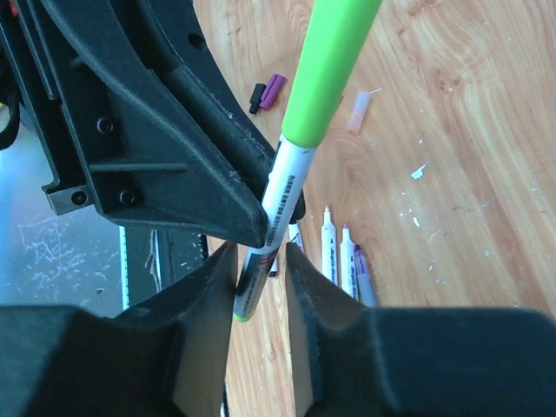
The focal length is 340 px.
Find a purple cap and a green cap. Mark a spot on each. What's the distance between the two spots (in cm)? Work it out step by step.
Purple cap: at (276, 82), depth ≈ 36.8 cm
Green cap: at (340, 23), depth ≈ 6.3 cm
Difference across the image ≈ 10.2 cm
Depth difference = 36.8 − 6.3 = 30.5 cm
Straight-line distance = √(difference across the image² + depth difference²) = √(10.2² + 30.5²) = 32.2 cm
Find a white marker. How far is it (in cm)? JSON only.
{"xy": [327, 256], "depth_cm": 29.7}
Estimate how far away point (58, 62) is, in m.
0.117
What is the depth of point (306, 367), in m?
0.068
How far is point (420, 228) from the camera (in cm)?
27.4
